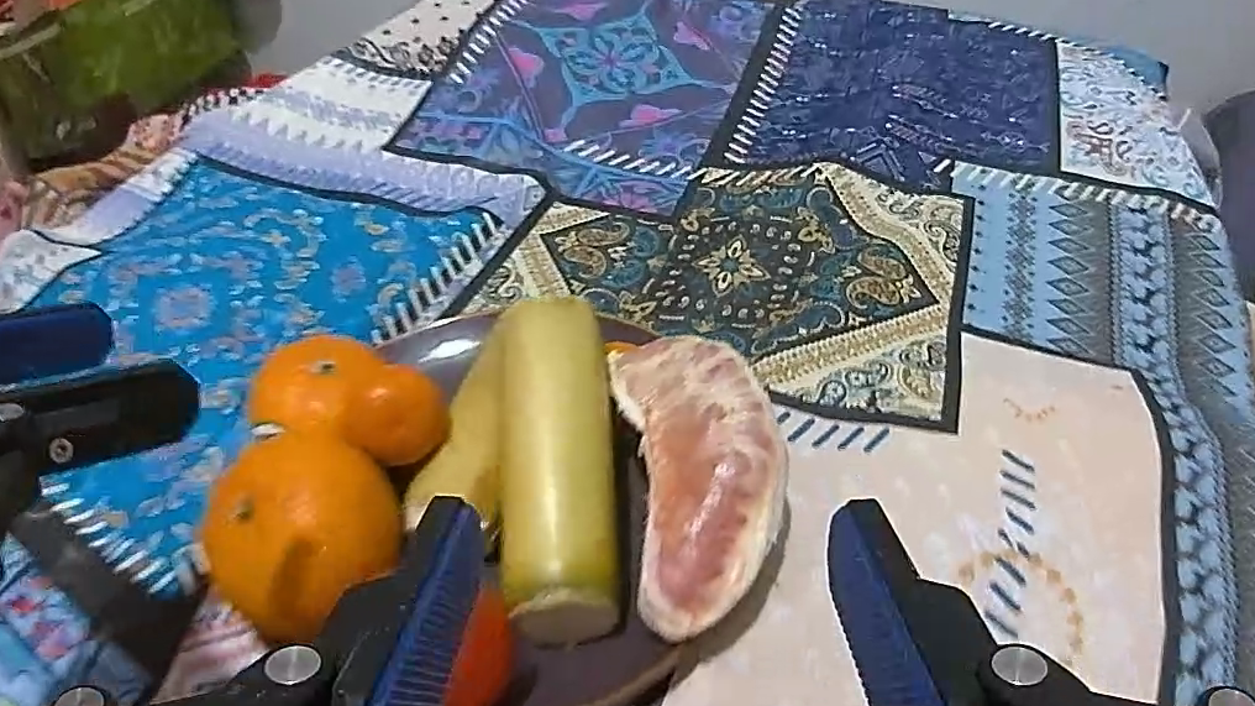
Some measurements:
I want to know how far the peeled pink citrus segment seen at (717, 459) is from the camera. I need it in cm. 22.9 centimetres
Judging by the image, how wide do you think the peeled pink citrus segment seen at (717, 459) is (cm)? 4.1 centimetres
